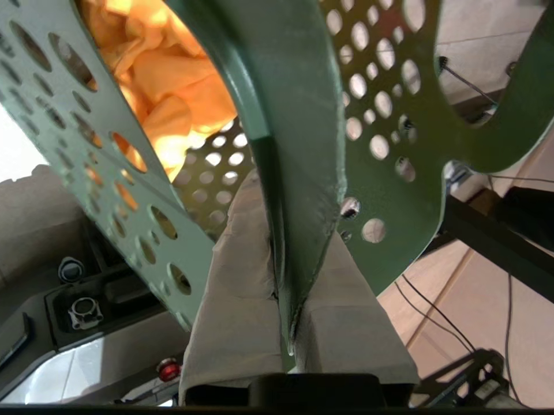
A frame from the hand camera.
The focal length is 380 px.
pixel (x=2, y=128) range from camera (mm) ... 425
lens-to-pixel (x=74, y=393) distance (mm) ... 367
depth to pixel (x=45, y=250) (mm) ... 514
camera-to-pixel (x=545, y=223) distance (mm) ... 1210
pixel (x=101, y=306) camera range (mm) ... 359
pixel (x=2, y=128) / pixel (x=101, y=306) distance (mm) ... 259
